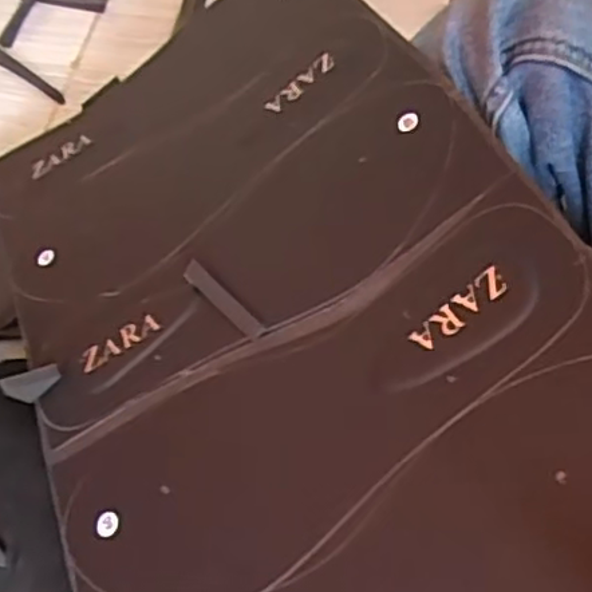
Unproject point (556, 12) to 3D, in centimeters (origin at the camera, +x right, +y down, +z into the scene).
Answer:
(11.8, -12.8, 35.8)

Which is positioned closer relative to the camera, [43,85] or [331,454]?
[331,454]

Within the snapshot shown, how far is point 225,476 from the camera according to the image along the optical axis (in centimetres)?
35.7

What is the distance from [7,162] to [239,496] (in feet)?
1.038

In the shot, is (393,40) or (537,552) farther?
(393,40)

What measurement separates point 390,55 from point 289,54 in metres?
0.071

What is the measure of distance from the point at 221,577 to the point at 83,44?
459 millimetres

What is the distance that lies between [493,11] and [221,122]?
6.65 inches

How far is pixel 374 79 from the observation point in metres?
0.413

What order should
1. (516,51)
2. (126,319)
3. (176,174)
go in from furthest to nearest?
1. (176,174)
2. (126,319)
3. (516,51)

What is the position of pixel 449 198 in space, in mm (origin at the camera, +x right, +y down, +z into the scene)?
(68, -43, 355)

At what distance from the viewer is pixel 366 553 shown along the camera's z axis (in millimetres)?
312

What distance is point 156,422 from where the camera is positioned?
0.383 metres

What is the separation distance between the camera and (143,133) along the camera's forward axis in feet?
1.658

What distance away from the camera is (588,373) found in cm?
28.9

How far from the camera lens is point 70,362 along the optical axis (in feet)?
1.403

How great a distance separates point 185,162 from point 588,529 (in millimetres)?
303

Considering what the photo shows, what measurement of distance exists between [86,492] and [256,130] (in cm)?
20.6

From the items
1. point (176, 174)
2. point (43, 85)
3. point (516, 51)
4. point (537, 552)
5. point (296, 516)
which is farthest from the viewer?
point (43, 85)

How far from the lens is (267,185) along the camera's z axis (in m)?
0.418

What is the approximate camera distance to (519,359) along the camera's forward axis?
307 millimetres

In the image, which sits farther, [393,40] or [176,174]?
[176,174]

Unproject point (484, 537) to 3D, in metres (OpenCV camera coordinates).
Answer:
(0.067, 0.086, 0.290)
